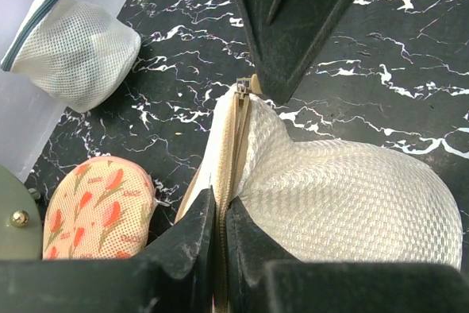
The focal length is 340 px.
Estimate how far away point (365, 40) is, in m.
0.345
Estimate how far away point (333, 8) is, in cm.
12.2
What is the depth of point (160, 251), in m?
0.084
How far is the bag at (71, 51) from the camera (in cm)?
47.7
